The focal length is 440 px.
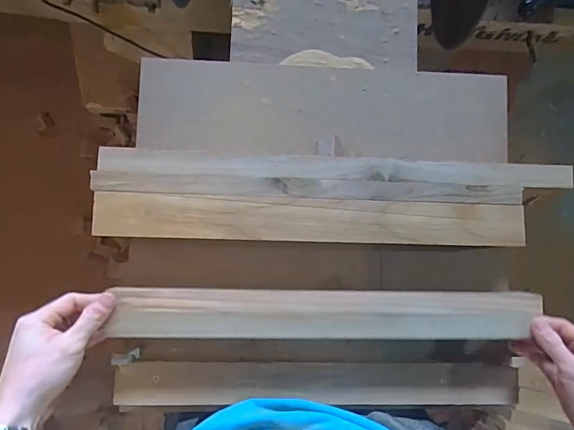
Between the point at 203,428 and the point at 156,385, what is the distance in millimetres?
88

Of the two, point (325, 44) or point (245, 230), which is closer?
point (245, 230)

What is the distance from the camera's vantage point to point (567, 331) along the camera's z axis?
47.4 cm

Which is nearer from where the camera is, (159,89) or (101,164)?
(101,164)

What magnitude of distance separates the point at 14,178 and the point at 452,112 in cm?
155.8

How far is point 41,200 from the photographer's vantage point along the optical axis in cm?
166.1

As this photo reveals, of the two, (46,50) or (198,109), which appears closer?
(198,109)

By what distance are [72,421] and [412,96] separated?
44.26 inches

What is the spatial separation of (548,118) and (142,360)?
1353mm

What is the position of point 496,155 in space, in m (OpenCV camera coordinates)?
(0.261, -0.074, 0.529)

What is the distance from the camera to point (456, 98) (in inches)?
21.00

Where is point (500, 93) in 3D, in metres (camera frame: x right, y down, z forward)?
(0.265, -0.150, 0.528)

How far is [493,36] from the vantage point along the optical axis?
1081 mm

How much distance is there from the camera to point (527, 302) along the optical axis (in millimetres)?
467

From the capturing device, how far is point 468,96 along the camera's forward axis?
53.1cm

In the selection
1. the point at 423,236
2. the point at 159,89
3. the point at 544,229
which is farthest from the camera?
the point at 544,229

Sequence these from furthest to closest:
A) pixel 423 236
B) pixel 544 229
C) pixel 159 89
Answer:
pixel 544 229 > pixel 159 89 > pixel 423 236

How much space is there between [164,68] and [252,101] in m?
0.106

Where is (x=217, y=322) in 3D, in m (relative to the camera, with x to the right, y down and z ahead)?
(-0.076, 0.119, 0.487)

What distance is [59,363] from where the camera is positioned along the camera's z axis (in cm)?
41.3

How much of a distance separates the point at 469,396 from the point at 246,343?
26.3cm

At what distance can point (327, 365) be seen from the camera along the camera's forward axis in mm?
502

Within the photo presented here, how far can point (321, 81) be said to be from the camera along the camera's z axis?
0.531 metres
